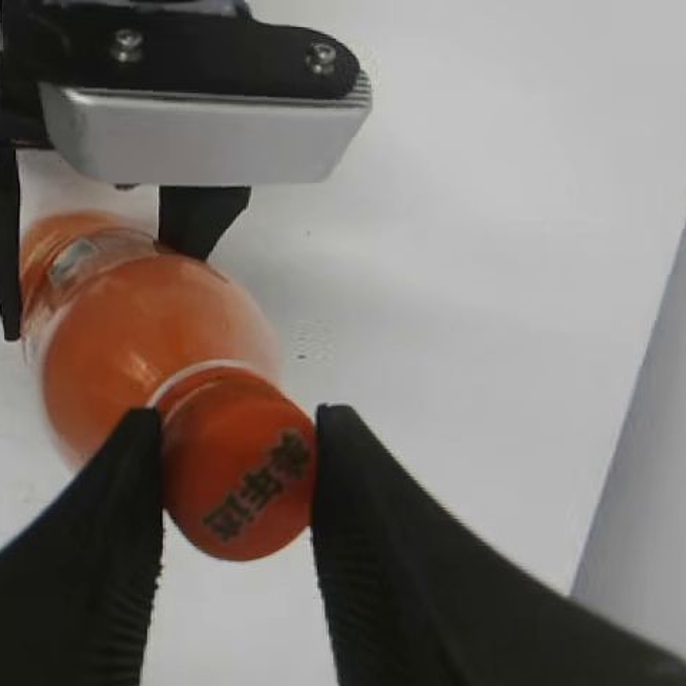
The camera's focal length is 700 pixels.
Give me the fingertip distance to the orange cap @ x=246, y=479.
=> 0.7 centimetres.
